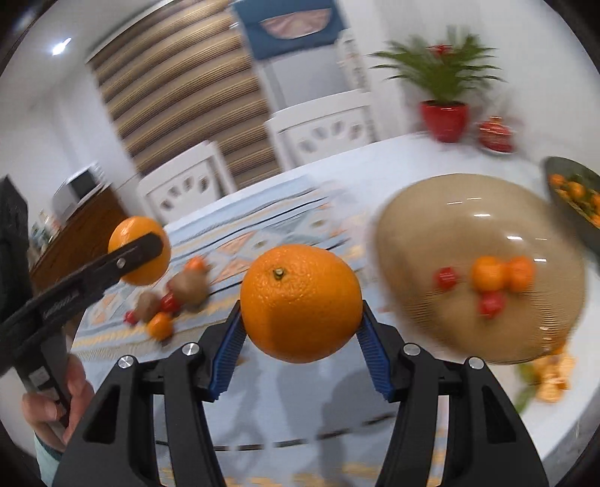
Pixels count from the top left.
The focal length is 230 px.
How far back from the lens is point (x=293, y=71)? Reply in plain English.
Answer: Measured from the camera, point (x=293, y=71) is 89.1 centimeters away.
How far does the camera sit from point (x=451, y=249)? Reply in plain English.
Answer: Seen from the camera, point (x=451, y=249) lies at a depth of 25.8 centimeters.
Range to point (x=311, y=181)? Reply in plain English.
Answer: The picture puts point (x=311, y=181) at a depth of 53.0 centimeters.
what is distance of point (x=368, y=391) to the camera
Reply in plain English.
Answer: Point (x=368, y=391) sits 16.8 centimeters from the camera.
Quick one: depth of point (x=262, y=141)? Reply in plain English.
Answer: Point (x=262, y=141) has a depth from the camera of 170.7 centimeters.
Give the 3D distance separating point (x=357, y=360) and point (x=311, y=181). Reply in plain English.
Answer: The straight-line distance between point (x=357, y=360) and point (x=311, y=181) is 42.6 centimeters.
